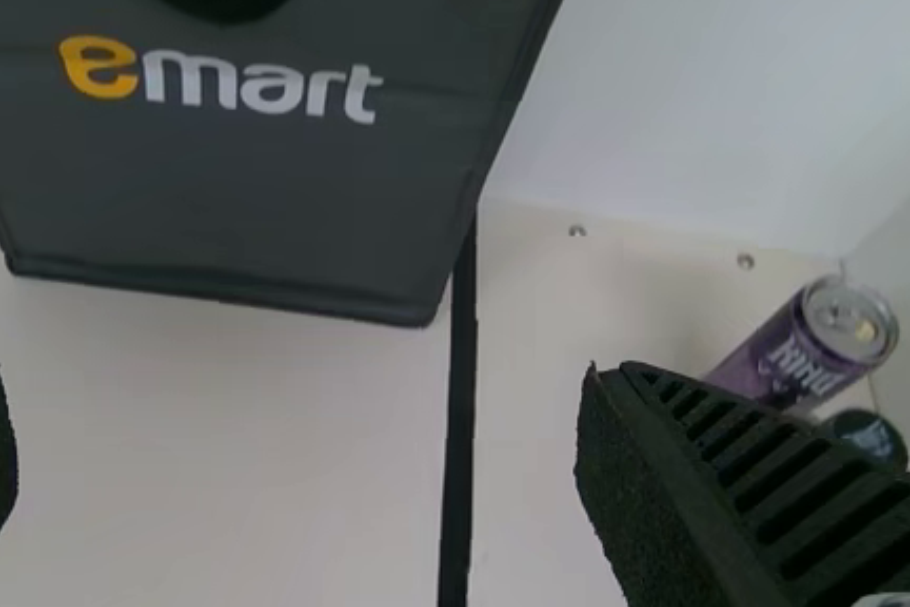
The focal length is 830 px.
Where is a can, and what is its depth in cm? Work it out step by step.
Location: (807, 346)
Edge pixels: (772, 316), (840, 391)
Size in pixels = sqrt((840 - 772)**2 + (391 - 316)**2) = 101 px
True size ~ 5.3 cm
Depth = focal length * true size / size in pixels = 830 * 5.3 / 101 = 43.6 cm
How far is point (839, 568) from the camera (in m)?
0.073
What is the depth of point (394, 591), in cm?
48.7
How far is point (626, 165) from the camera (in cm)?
60.9
